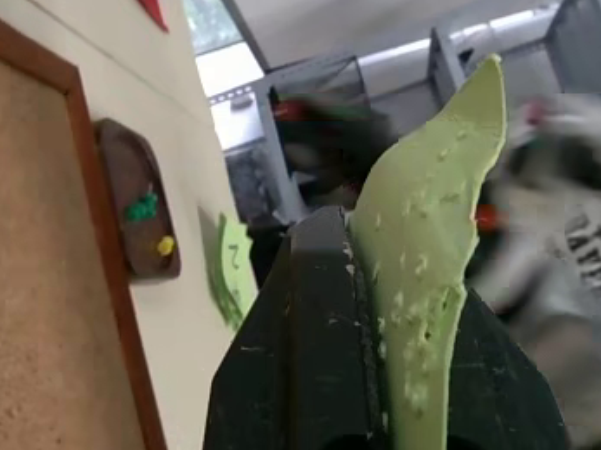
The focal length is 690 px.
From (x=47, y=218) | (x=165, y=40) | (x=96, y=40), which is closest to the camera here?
(x=47, y=218)

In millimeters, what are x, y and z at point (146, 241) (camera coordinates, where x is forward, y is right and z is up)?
(365, -82, -9)

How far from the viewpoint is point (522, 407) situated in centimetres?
6.4

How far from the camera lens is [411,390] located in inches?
2.52

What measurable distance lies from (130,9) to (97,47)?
0.340 feet

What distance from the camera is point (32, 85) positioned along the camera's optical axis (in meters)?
0.277

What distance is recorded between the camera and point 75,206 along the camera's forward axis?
0.287 metres

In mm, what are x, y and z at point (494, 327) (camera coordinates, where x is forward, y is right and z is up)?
(69, 19, -10)

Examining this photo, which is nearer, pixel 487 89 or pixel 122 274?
pixel 487 89

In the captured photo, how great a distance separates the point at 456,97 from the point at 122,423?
235 millimetres

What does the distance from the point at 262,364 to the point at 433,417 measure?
17mm

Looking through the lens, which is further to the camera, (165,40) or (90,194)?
(165,40)

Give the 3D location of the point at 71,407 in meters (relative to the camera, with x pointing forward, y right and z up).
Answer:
(0.241, -0.080, -0.064)

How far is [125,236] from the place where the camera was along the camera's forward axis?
0.340 metres

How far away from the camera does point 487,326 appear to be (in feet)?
0.227

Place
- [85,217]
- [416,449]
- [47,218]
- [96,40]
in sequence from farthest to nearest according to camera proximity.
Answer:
[96,40] > [85,217] > [47,218] > [416,449]

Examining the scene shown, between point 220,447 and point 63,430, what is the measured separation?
19.2 cm

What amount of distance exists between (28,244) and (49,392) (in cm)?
5.1

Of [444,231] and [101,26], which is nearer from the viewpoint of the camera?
[444,231]

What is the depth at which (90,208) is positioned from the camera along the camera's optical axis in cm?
30.2

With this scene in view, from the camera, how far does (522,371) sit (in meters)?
0.067

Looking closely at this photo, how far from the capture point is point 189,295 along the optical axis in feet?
1.473
